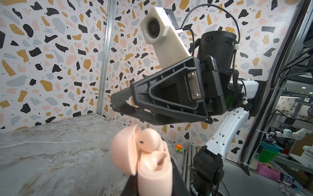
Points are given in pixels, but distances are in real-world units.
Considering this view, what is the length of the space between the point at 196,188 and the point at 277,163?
0.846 metres

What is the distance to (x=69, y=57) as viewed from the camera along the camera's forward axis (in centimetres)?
61.9

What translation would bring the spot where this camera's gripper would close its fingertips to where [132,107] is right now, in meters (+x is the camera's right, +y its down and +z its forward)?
(-0.023, -0.047, 0.025)

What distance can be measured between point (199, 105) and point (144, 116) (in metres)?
0.062

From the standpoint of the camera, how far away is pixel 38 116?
55.8cm

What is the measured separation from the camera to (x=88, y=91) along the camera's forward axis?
782mm

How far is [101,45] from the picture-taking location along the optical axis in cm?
78.8

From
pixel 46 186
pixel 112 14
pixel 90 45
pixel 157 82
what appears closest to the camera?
pixel 157 82

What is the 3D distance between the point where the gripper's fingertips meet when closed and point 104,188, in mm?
338

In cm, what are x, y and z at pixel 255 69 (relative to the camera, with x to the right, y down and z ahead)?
(52.5, -16.6, 56.8)

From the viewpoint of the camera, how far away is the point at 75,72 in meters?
0.667

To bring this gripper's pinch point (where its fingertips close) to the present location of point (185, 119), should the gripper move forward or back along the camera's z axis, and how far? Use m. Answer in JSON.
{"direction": "forward", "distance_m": 0.018}

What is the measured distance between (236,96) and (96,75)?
856mm

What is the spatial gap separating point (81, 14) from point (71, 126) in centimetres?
58.5

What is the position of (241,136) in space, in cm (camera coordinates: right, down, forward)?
(48.4, 17.1, 60.9)

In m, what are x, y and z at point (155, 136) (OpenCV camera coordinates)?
(0.001, 0.022, 0.078)

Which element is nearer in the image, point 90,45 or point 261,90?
point 261,90

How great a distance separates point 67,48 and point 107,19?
0.346 meters

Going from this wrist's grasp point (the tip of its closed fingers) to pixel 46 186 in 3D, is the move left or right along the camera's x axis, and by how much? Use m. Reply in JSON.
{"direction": "left", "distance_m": 0.294}

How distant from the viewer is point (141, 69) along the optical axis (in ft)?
2.566

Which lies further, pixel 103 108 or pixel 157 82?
pixel 103 108

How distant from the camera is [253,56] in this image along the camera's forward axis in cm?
56.4

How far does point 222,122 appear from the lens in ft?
1.311

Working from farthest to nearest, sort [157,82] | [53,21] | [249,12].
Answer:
[249,12] → [53,21] → [157,82]

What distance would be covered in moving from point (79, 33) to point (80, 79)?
0.253 metres

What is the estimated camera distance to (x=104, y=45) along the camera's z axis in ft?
2.623
